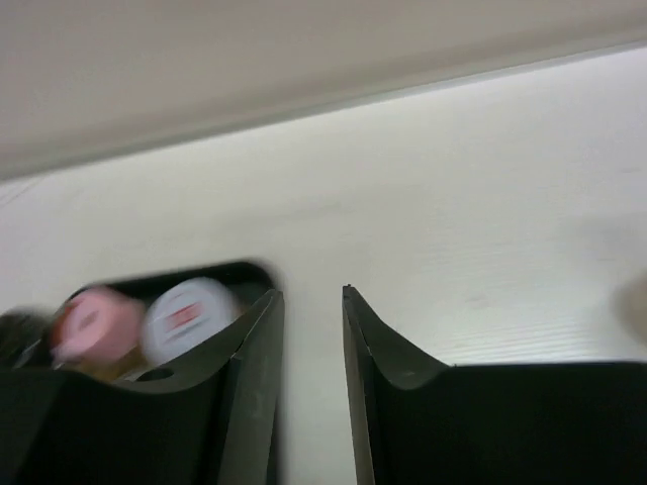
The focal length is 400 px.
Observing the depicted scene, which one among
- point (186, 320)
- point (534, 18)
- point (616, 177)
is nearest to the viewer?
point (186, 320)

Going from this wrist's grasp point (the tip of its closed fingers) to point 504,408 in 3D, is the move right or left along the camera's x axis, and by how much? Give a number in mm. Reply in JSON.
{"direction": "right", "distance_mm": 19}

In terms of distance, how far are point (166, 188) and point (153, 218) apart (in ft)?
0.14

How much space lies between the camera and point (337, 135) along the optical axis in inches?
17.43

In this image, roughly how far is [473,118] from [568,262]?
0.17m

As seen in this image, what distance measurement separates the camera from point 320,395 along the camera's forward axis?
12.73 inches

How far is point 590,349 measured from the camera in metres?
0.29

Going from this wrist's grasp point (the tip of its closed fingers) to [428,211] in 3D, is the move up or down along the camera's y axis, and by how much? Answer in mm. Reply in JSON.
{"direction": "up", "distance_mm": 52}

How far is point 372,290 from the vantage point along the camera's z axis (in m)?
0.35

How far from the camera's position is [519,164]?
1.224 feet

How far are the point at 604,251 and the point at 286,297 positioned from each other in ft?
0.89

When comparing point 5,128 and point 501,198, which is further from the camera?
point 5,128

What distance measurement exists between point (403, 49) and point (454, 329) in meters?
0.29

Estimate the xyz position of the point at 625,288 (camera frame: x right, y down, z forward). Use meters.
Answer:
(0.231, 0.033, 0.303)

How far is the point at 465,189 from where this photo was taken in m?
0.38

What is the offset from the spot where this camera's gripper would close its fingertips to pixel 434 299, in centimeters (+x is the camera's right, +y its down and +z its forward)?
(9.7, 2.6, 18.7)

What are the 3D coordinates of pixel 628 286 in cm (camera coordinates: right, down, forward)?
(23.4, 3.1, 30.3)

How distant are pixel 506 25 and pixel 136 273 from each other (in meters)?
0.45

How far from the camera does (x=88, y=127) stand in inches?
19.95

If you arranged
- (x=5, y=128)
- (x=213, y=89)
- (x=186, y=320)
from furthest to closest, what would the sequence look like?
(x=5, y=128) → (x=213, y=89) → (x=186, y=320)

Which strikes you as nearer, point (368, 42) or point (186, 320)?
point (186, 320)

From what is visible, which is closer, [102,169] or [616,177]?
[616,177]

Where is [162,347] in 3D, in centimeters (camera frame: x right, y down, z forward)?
(-11.1, 6.9, 26.9)

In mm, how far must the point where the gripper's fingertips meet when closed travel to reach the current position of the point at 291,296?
223

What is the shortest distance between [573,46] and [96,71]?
1.663 feet

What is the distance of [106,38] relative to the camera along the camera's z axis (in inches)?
15.43

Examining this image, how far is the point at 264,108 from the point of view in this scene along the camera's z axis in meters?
0.48
